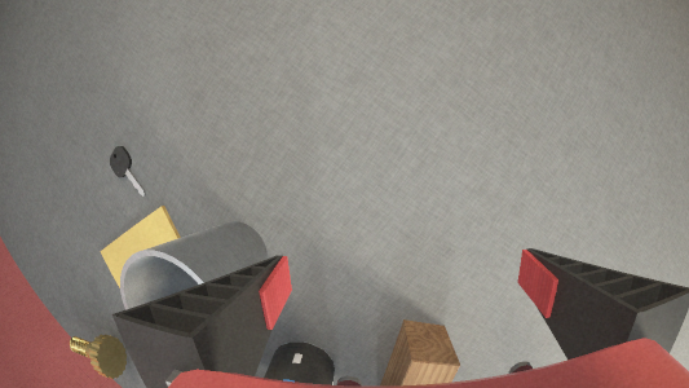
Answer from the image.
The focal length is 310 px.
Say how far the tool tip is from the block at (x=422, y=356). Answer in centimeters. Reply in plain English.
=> The block at (x=422, y=356) lies roughly 9.6 centimeters from the fingertips.
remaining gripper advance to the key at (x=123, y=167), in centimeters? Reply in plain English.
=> Projected onto the approach axis, the distance from the fingertips to the key at (x=123, y=167) comes to 8.1 centimeters.
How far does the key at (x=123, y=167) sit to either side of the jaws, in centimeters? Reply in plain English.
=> In the left-right direction, the key at (x=123, y=167) is displaced from the claw by 23.0 centimeters to the left.
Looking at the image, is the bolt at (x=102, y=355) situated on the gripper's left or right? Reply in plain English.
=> Relative to the end effector, the bolt at (x=102, y=355) falls on the left.
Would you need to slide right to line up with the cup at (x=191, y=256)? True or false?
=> false
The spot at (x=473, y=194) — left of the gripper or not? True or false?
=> false
